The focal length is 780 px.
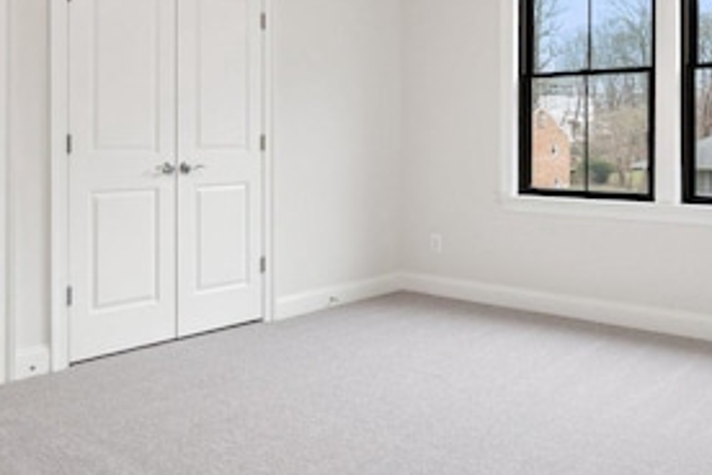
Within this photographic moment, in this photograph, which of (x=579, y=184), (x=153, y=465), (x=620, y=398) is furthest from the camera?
(x=579, y=184)

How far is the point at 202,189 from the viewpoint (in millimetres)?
4632

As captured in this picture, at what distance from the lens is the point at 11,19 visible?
372 centimetres

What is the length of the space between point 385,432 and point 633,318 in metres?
2.26

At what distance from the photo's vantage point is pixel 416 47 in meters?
5.75

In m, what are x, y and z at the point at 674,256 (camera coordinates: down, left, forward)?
(0.10, -1.89, 4.55)

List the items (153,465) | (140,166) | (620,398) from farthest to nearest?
(140,166) > (620,398) > (153,465)

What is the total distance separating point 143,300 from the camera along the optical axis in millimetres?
4402

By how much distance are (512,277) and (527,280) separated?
0.12 metres

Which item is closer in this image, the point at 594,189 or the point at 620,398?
the point at 620,398

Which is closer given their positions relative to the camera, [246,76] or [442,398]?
[442,398]

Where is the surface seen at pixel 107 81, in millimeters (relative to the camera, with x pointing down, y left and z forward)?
(-832, 1301, 4103)

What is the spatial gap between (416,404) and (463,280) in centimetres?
227

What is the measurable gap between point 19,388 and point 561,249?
3245 mm

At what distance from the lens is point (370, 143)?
5.69 metres

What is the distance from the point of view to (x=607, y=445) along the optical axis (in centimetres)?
300

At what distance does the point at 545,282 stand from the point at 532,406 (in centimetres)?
187

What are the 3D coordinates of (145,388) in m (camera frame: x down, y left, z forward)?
(0.68, 0.96, 3.74)

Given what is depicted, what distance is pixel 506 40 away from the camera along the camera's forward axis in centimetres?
521

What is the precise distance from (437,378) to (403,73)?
2.79 metres

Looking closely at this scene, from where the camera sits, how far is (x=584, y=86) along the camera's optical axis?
16.3ft

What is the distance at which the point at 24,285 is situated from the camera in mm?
3906

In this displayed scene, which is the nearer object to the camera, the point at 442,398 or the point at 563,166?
the point at 442,398
